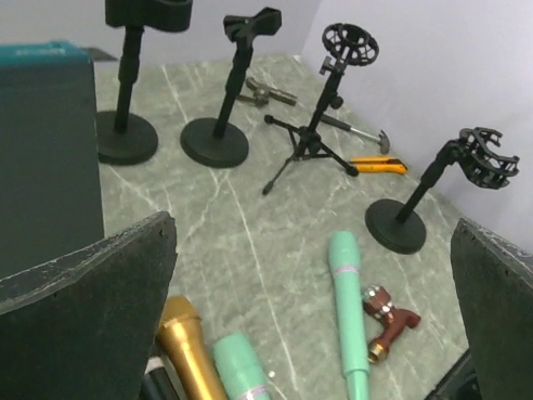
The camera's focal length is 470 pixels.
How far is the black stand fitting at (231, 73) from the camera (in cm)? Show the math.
Physical size ≈ 23.2 cm
Edge pixels: (209, 166), (246, 17)
Apparent size = √((246 - 209)² + (166 - 17)²) = 154 px
Depth = focal length · physical size / apparent size = 470 · 23.2 / 154 = 70.8 cm
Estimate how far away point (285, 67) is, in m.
1.040
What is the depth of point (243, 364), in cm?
47.4
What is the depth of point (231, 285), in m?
0.583
